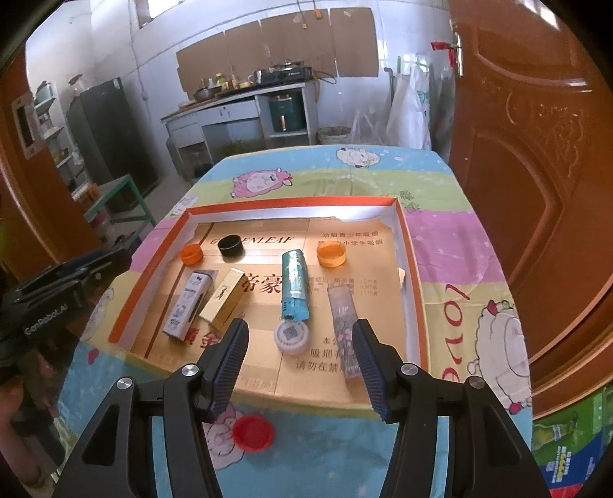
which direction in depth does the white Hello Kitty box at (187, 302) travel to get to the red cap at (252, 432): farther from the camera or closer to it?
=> Closer.
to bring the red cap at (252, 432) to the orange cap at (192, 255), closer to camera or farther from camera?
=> Farther.
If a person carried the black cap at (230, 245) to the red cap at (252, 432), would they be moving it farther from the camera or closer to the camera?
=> Closer.
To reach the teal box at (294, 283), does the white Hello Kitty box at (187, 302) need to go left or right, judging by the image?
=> Right.
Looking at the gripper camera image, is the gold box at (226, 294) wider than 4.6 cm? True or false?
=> False.
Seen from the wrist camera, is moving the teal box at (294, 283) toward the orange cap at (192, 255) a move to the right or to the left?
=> Left.
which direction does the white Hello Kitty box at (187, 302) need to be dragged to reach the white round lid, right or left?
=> Right.
